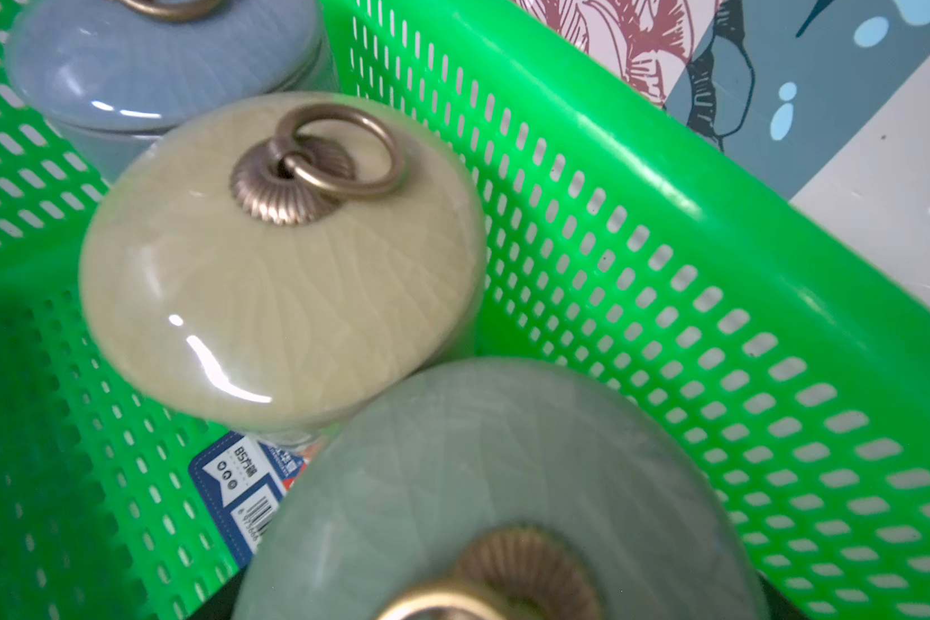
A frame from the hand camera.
Operator: what correction lines the end effector up with the green basket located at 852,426? horizontal and vertical
A rough figure will do.
Robot: Right 8 cm, then up 3 cm
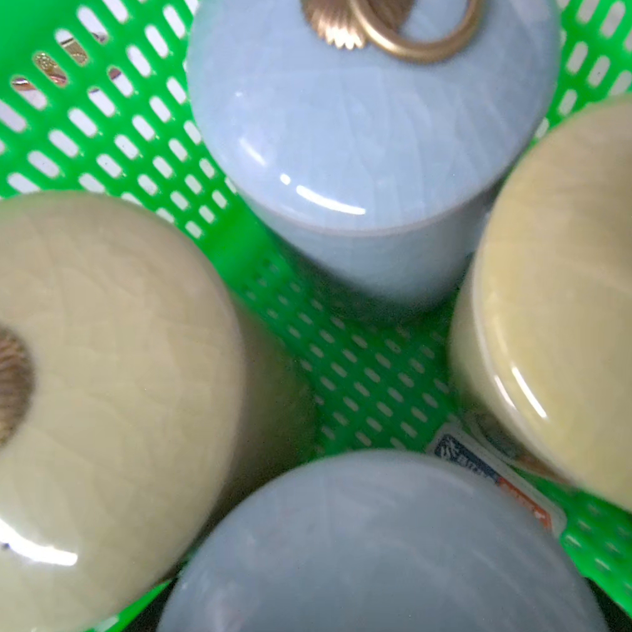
Operator: what correction lines the end effector up with the blue-grey glazed tea canister located at 377,597? horizontal and vertical
A rough figure will do.
Robot: Left 0 cm, then up 3 cm
